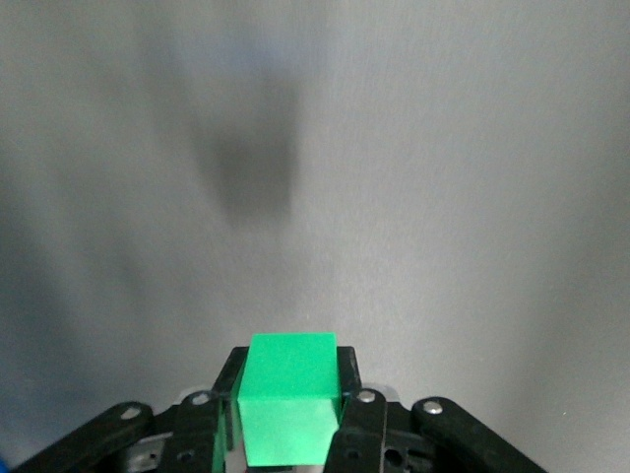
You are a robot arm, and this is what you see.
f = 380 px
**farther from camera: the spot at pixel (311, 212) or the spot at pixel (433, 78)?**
Of the spot at pixel (311, 212) and the spot at pixel (433, 78), the one sitting further away is the spot at pixel (311, 212).

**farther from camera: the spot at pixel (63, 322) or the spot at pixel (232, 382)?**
Given the spot at pixel (63, 322) and the spot at pixel (232, 382), the farther one from the lens is the spot at pixel (63, 322).

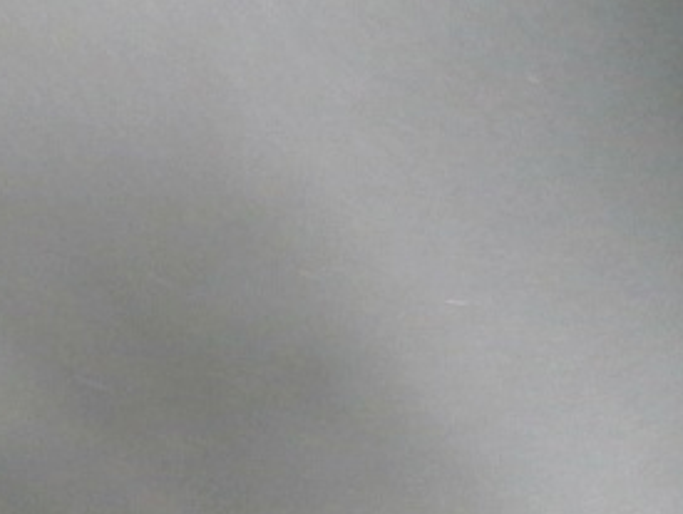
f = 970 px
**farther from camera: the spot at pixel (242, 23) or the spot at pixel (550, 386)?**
Of the spot at pixel (242, 23) and the spot at pixel (550, 386), the one sitting further away is the spot at pixel (550, 386).

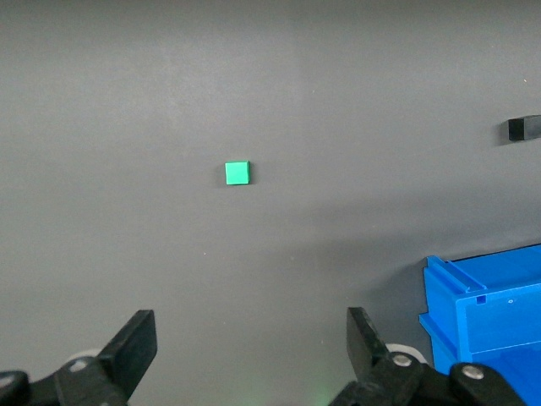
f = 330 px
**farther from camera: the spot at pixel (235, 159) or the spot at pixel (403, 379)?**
Of the spot at pixel (235, 159) and the spot at pixel (403, 379), the one sitting further away is the spot at pixel (235, 159).

